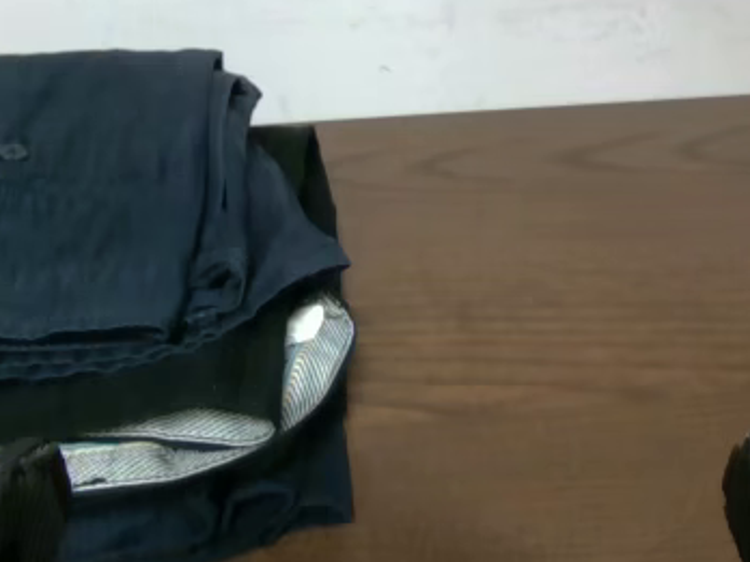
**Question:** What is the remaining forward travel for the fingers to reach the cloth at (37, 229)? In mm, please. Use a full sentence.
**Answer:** Along the tool axis, the cloth at (37, 229) sits beyond the tool tip by 191 millimeters.

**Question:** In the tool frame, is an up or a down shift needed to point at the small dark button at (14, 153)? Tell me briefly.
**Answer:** You'd move down.

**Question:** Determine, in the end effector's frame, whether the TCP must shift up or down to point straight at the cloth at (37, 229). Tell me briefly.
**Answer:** You'd move down.

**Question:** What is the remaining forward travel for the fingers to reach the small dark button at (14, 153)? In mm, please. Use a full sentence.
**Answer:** Along the tool axis, the small dark button at (14, 153) sits beyond the tool tip by 229 millimeters.

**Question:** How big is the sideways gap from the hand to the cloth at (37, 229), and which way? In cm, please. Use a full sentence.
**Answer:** The lateral offset of the cloth at (37, 229) from the gripper fingertips is 15.2 centimeters to the left.

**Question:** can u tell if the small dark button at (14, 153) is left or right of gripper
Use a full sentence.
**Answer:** The lateral correction needed for the small dark button at (14, 153) is to the left.

